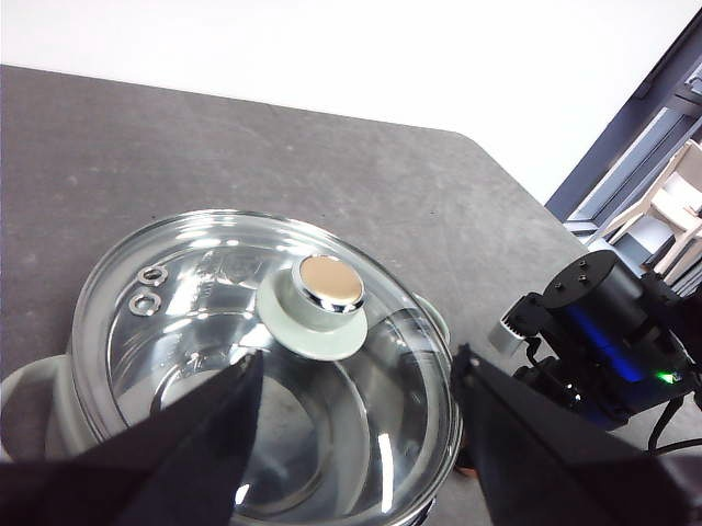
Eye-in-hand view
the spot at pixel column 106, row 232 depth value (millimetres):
495
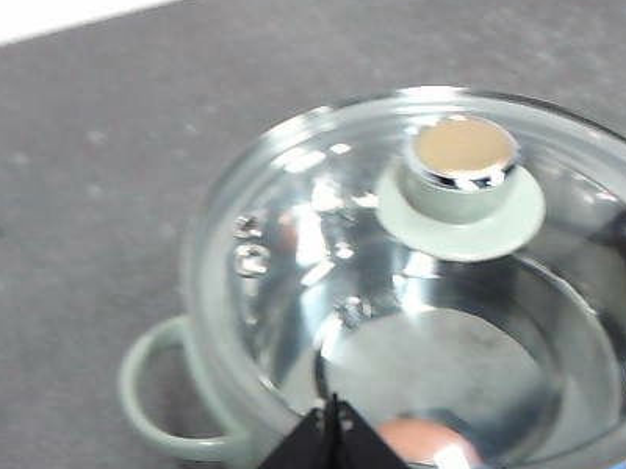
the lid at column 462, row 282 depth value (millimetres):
418
